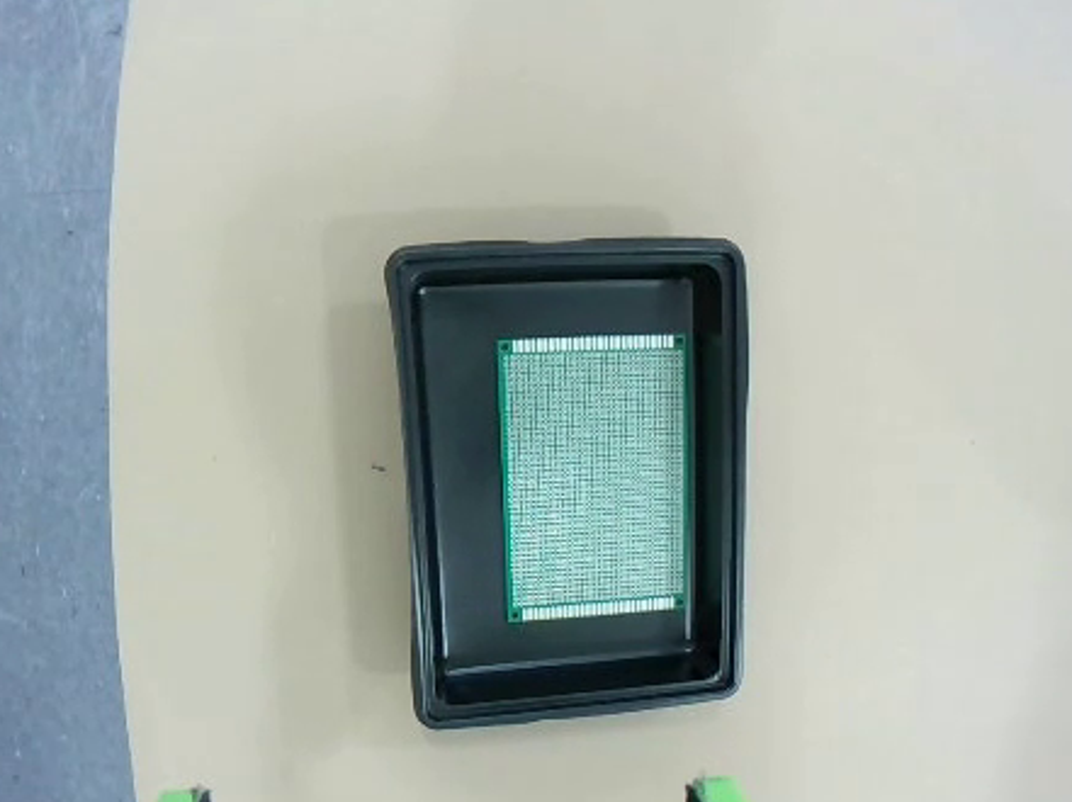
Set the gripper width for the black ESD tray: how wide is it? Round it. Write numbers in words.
Thirteen centimetres

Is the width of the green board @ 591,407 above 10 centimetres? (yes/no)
No

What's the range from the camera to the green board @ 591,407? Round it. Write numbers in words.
Thirty-five centimetres

